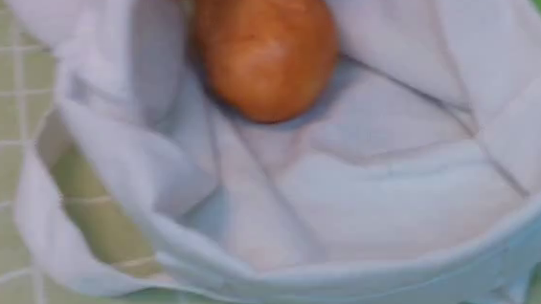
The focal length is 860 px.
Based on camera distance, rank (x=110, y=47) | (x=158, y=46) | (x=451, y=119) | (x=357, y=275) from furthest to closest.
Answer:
(x=451, y=119)
(x=158, y=46)
(x=110, y=47)
(x=357, y=275)

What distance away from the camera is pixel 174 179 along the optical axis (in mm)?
286

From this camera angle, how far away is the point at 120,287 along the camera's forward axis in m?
0.317

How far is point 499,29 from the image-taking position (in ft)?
1.164

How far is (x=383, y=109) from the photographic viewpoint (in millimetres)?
397

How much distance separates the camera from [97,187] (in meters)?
0.365

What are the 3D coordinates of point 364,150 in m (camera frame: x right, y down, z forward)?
(0.040, -0.001, 0.375)

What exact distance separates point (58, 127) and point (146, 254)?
73mm

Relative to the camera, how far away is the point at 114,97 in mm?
296

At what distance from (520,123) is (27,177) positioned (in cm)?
19.0

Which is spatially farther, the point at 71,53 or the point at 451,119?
the point at 451,119

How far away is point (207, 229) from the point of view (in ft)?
1.021

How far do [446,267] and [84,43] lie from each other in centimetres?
13.9

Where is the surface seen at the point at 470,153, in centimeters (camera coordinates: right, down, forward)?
(8.5, 0.0, 36.1)

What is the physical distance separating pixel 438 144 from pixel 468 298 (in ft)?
0.292

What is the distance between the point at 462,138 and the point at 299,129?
0.073 m

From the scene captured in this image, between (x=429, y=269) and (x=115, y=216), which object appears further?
(x=115, y=216)

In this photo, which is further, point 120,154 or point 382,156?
point 382,156

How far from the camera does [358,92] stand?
40.5 centimetres

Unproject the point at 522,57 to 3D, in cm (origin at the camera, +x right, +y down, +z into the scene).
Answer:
(10.2, -3.9, 34.6)

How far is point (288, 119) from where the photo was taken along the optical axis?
39.1cm

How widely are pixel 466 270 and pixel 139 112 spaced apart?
0.122 m

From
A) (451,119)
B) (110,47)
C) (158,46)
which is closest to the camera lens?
(110,47)
